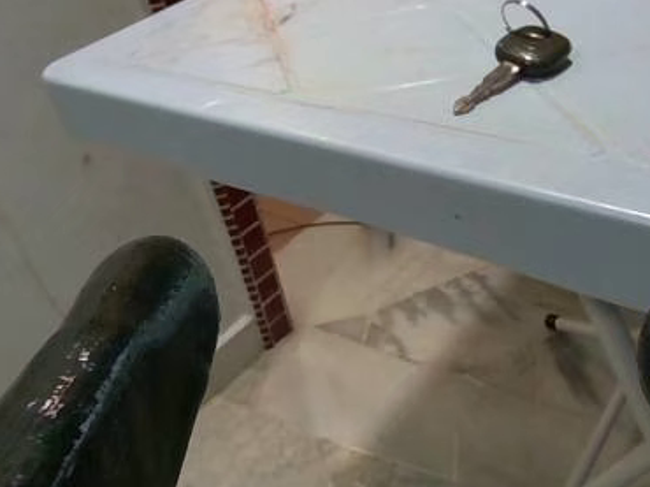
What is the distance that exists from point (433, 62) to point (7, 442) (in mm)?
358

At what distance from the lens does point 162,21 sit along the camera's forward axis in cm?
54.1

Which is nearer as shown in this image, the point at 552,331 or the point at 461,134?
the point at 461,134

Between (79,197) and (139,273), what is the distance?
93.0 centimetres

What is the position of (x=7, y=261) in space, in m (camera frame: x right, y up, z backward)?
(-0.391, -0.022, -0.928)

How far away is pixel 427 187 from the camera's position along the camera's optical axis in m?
0.310

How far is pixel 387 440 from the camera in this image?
3.518 ft

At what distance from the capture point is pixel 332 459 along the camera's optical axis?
3.502ft

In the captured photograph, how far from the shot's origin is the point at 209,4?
55.3 centimetres

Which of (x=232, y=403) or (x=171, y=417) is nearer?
(x=171, y=417)

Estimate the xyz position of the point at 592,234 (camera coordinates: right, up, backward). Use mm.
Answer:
(103, 4, -266)

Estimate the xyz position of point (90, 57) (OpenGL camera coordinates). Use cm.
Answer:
(-15.8, 12.7, -50.6)

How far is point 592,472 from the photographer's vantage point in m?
0.930

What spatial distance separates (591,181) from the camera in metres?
0.271

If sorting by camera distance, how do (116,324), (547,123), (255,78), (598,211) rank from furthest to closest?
(255,78) → (547,123) → (598,211) → (116,324)

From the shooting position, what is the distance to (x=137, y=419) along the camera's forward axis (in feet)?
0.247

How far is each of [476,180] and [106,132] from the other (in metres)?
0.276

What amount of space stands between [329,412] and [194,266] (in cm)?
107.6

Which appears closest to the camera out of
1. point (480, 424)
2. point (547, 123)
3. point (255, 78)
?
point (547, 123)

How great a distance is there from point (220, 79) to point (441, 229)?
0.589ft

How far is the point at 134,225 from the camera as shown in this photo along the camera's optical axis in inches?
40.71

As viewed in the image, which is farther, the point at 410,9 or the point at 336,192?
the point at 410,9
